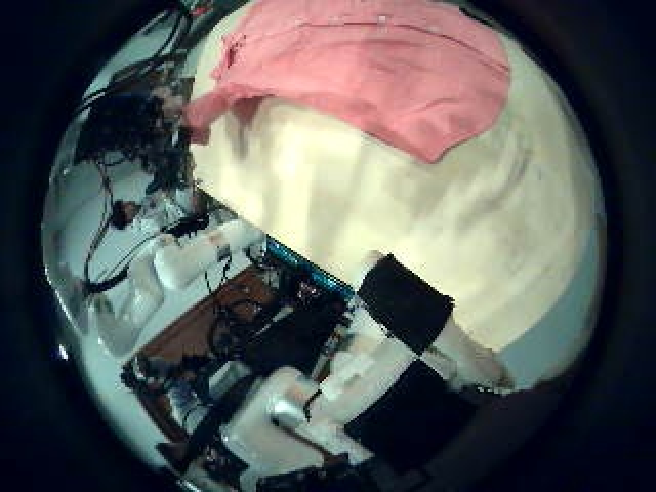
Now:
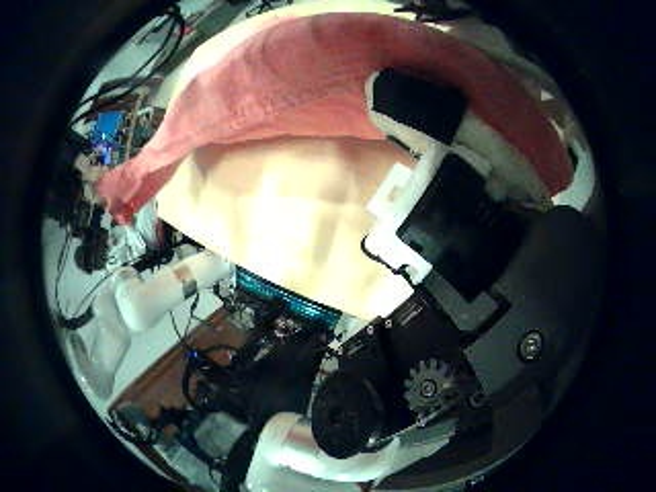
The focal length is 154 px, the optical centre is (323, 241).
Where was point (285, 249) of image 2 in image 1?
[310, 225]
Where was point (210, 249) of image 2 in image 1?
[243, 217]
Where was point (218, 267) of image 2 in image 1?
[250, 234]
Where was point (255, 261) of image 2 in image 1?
[283, 232]
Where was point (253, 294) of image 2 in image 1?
[281, 259]
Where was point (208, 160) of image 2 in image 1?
[239, 136]
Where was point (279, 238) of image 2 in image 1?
[305, 215]
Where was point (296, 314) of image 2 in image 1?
[317, 282]
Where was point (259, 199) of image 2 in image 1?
[288, 177]
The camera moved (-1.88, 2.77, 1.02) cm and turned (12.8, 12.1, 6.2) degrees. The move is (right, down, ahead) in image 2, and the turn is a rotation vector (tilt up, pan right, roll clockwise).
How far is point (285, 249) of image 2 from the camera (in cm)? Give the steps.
Match in image 1: (310, 225)
Lens distortion: small
Corrected for the turn = (310, 225) rotated by (-12.8, -12.1, -6.2) degrees = (276, 263)
Disparity in y = 263 - 249 = 14 px
Pixels from centre = 263 - 241 = 22 px
Depth = (focal length · move down - pixels from centre · move ahead) / disparity = (154 · 2.77 - 22 · 1.02) / 14 = (426.58 - 22.44) / 14 = 404.14 / 14 = 28.9 cm
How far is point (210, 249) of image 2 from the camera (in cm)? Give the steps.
Match in image 1: (243, 217)
Lens distortion: too large to triangulate
Depth by eye ≈ 36.0 cm
